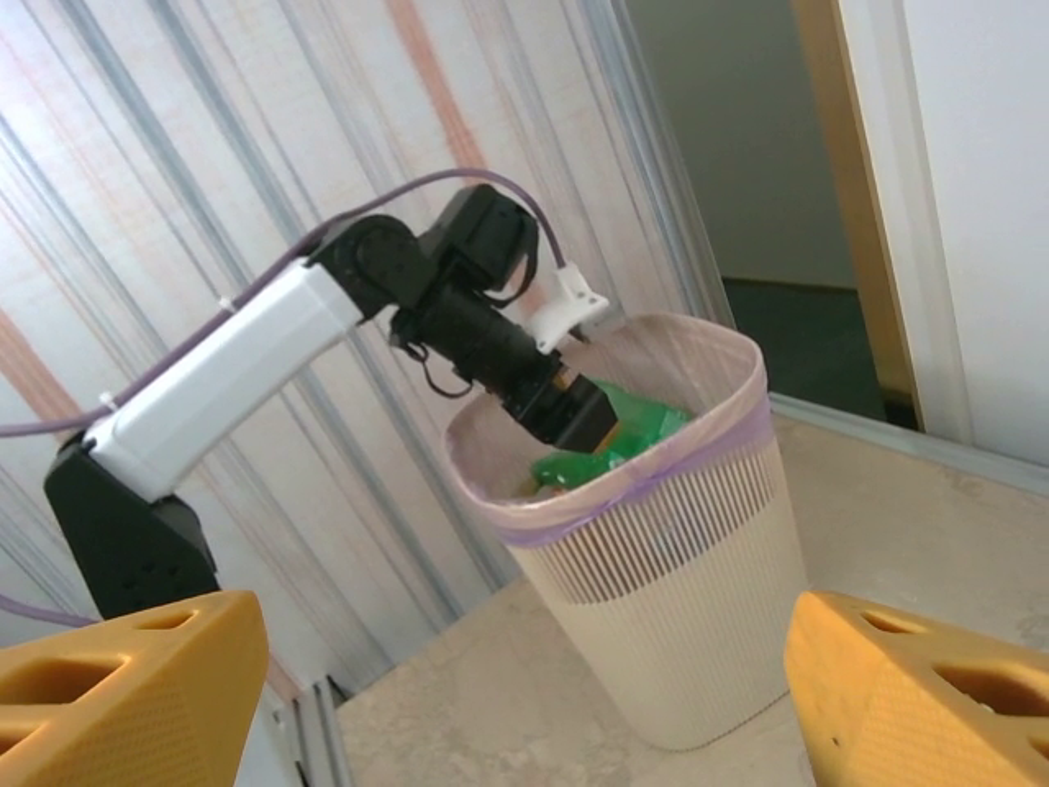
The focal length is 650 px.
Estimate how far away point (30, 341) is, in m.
0.637
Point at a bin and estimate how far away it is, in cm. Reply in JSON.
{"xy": [664, 564], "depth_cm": 44.3}
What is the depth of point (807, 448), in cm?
83.2
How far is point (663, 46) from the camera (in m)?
2.836
